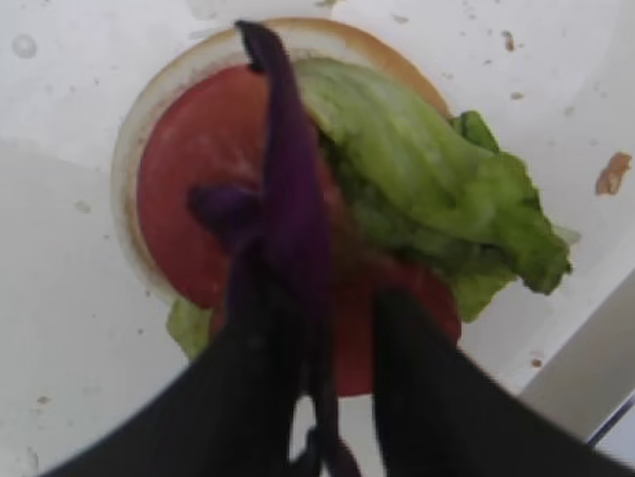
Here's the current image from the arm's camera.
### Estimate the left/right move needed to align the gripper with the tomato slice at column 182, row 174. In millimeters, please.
Probably 33 mm to the left.

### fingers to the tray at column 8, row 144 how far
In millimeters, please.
106 mm.

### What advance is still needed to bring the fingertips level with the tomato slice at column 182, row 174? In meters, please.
That'd be 0.039 m.

